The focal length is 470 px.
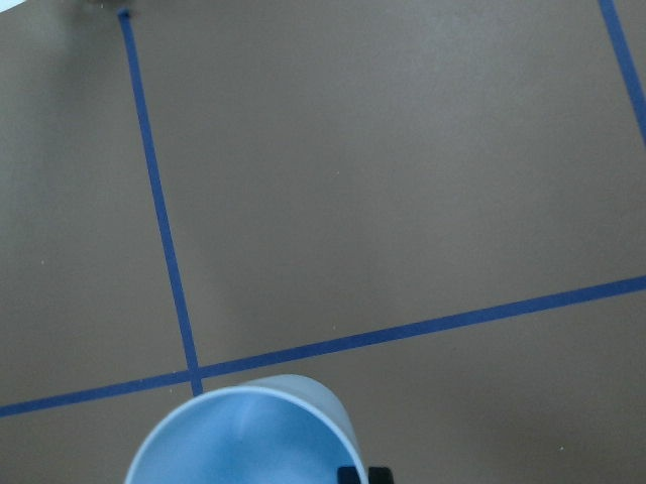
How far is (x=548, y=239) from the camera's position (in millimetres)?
351

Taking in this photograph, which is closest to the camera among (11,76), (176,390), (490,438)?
(490,438)

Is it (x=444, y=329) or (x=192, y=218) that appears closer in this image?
(x=444, y=329)

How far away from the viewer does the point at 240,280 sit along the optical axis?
15.77 inches

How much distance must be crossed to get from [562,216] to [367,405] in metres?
0.21

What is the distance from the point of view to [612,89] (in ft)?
1.15

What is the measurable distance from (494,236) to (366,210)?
10.1 centimetres

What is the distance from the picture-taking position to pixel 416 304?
1.209 ft

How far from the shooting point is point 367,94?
38.8 cm

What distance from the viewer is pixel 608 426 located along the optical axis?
33.4 centimetres

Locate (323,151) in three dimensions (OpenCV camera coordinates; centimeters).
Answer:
(0.0, -7.5, 39.3)

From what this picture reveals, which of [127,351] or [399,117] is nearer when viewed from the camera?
[399,117]

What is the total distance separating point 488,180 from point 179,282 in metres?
0.27

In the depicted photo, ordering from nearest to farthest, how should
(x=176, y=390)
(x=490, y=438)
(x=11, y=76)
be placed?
(x=490, y=438) → (x=176, y=390) → (x=11, y=76)

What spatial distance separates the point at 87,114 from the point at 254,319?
256 millimetres

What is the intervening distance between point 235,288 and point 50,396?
0.684ft

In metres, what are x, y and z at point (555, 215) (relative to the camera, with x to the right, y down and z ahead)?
(0.175, -0.019, 0.351)

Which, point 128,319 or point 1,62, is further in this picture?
point 1,62

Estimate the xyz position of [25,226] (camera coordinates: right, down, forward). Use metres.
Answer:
(-0.289, -0.014, 0.450)

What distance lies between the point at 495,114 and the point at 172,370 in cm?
34.5

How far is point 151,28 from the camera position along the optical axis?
43.6 cm

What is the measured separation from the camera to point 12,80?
0.47m

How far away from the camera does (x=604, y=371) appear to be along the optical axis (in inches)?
13.27
